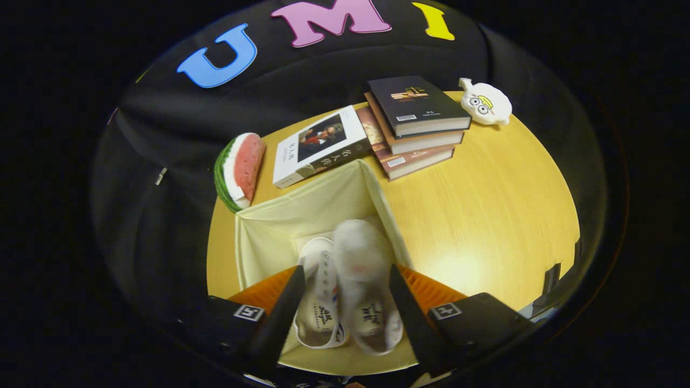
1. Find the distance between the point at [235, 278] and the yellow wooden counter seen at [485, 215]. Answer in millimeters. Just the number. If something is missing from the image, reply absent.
661
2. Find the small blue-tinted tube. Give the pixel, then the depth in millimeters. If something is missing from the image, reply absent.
absent
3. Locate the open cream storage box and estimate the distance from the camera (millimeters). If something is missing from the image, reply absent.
[281, 220], 268 millimeters
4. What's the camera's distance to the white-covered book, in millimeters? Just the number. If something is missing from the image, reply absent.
404
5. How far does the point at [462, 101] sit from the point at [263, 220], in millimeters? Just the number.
595
